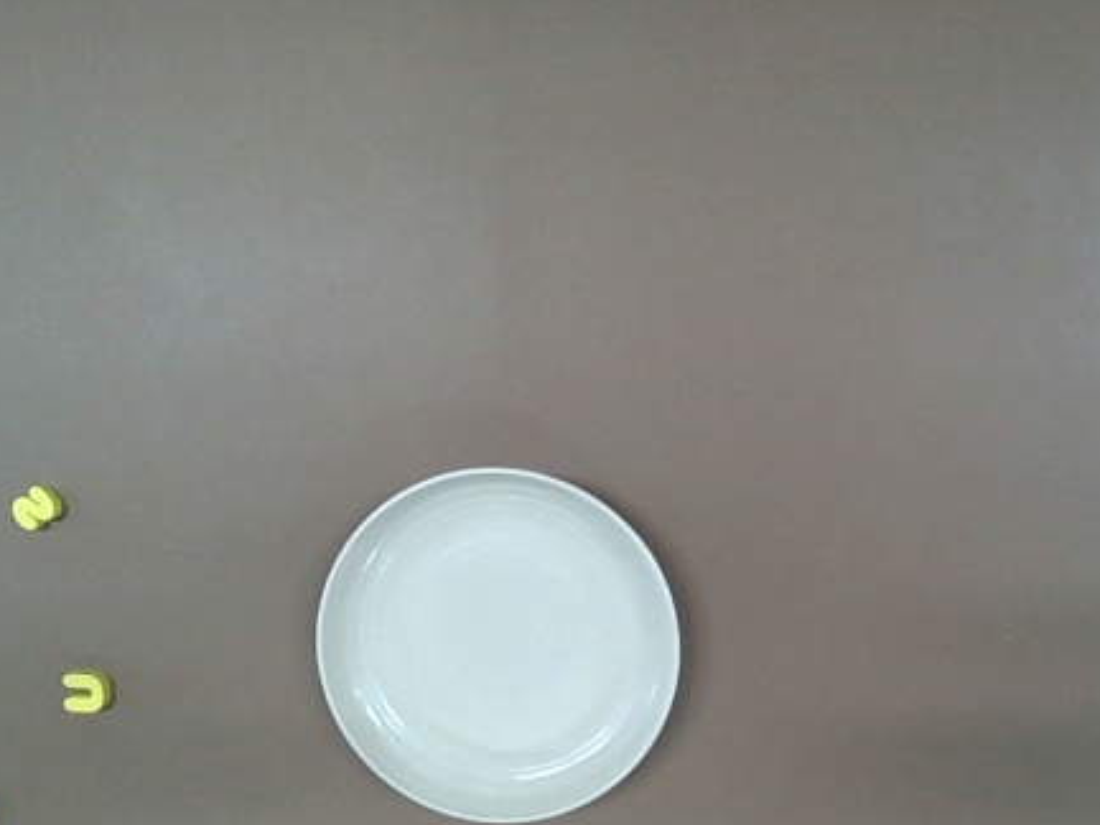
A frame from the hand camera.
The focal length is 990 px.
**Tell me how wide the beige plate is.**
20.0 cm

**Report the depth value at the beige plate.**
55.3 cm

